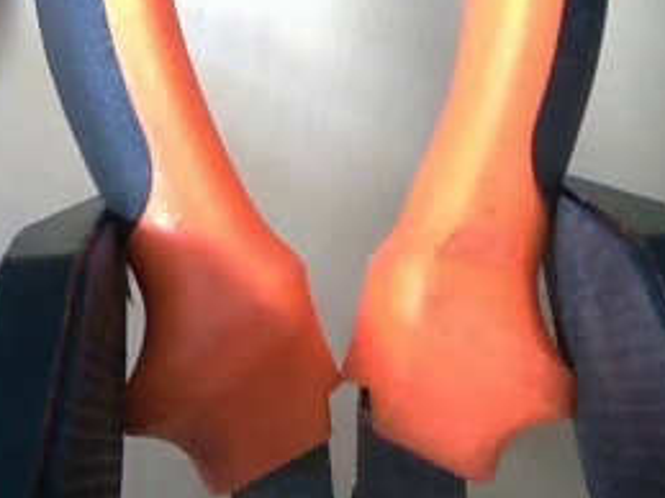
Operator: How far does the pliers @ (214,288) lie from the point of view of this shot (cm)?
Robot: 8.5
Operator: If I'm looking through this camera, how far away is the spot at pixel (335,168) (cm)?
Robot: 18.3
Operator: What distance separates the spot at pixel (507,65) from the camera (cm)?
Robot: 8.7
Operator: How much distance separates the camera from the spot at pixel (496,424) (cm)?
Robot: 9.1
Operator: How far does the spot at pixel (263,355) lie from the point of view of this shot (cm)?
Robot: 8.7
Operator: Estimate how far from the lens the spot at pixel (491,80) is. Report lengths in cm.
Robot: 8.8
